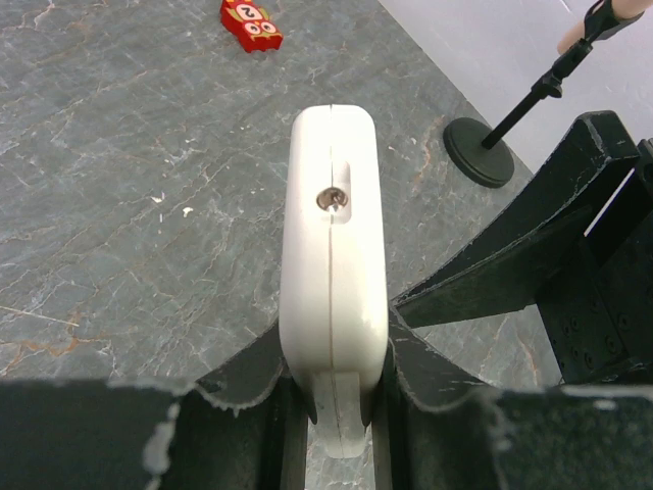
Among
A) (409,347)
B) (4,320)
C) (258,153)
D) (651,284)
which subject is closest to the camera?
(409,347)

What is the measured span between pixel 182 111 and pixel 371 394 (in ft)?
1.301

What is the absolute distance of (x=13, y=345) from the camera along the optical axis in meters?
0.275

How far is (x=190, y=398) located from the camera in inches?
1.40

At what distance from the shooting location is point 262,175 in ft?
1.400

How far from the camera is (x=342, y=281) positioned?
0.226 feet

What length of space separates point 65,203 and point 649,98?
2.285 feet

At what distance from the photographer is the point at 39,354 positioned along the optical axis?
279 mm

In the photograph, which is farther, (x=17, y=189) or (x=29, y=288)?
(x=17, y=189)

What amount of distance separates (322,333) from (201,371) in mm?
269

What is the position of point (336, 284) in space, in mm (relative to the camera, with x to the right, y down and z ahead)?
(2, 6, 69)

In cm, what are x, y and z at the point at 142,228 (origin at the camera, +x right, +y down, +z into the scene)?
(-14.2, -1.3, 34.8)

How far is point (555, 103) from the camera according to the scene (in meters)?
0.649

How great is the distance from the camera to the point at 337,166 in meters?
0.074

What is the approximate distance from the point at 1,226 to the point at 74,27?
220 millimetres

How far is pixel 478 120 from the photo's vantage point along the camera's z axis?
0.631 metres

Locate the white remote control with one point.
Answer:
[333,235]

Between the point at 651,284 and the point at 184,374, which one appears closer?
the point at 651,284
